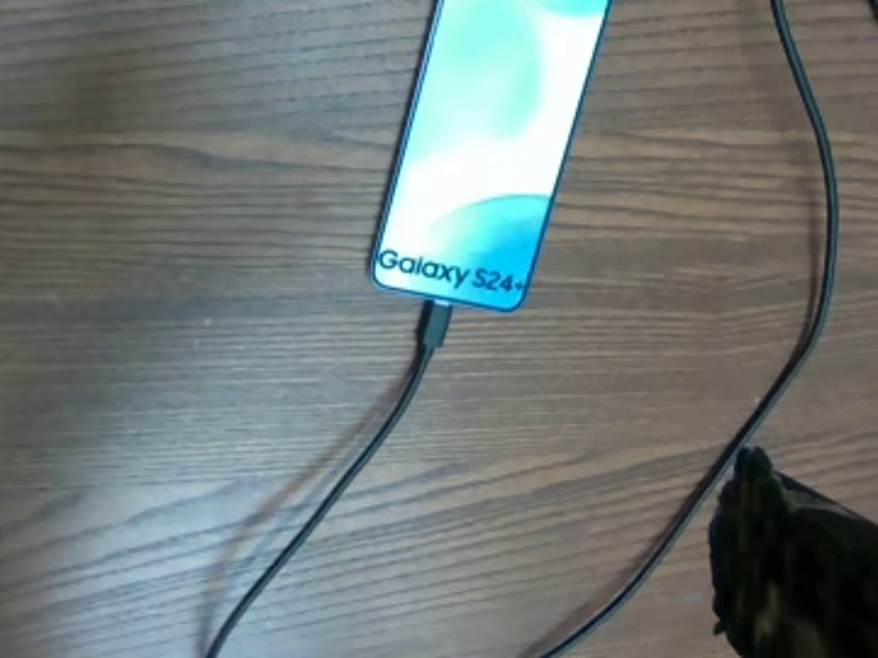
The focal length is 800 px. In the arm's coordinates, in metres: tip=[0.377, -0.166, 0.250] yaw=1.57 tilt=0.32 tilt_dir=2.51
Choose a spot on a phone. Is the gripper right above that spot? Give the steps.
Phone: pixel (523, 13)
Spot straight below the gripper: (236, 185)
Gap right in the picture ≈ 0.123 m
Gap up in the picture ≈ 0.074 m
Picture right, in the arm's axes = (cos(yaw), sin(yaw)) = (cos(1.57), sin(1.57)) = (0.001, 1.000)
Picture up, in the arm's axes = (-sin(yaw), cos(yaw)) = (-1.000, 0.001)
Move = gap right × picture right + gap up × picture up = 0.123 × (0.001, 1.000) + 0.074 × (-1.000, 0.001) = (-0.074, 0.123) m
Target = tip + move = (0.377, -0.166) + (-0.074, 0.123) = (0.303, -0.043) m
Distance to move = √((-0.074)² + 0.123²) = 0.144 m
Lined up (within 0.02 m)? 0.144 ≥ 0.02, so no
